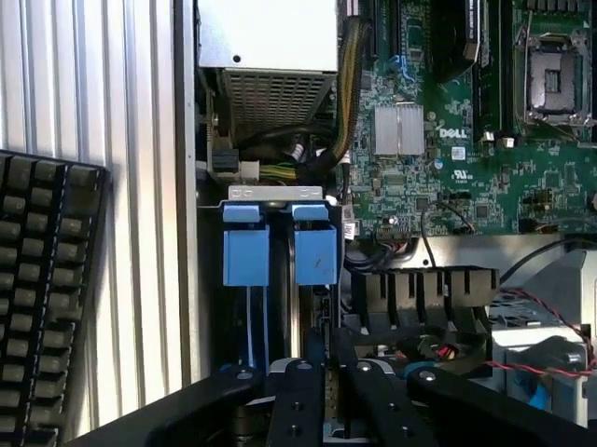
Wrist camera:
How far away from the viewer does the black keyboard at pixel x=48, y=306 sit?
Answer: About 28.3 cm.
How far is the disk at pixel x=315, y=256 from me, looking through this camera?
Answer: The depth is 17.7 cm.
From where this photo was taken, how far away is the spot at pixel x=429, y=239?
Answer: Roughly 34.1 cm from the viewpoint.
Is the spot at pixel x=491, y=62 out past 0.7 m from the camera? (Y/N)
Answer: N.
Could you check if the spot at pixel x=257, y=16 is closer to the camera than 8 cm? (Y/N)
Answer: N.
